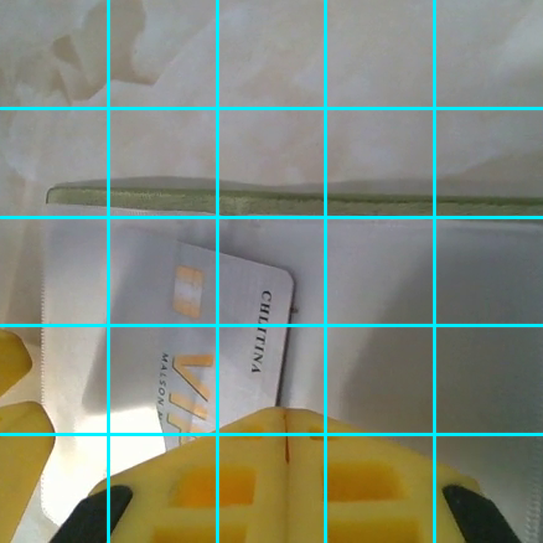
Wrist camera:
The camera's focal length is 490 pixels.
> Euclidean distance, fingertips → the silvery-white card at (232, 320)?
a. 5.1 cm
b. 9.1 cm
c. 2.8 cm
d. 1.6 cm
c. 2.8 cm
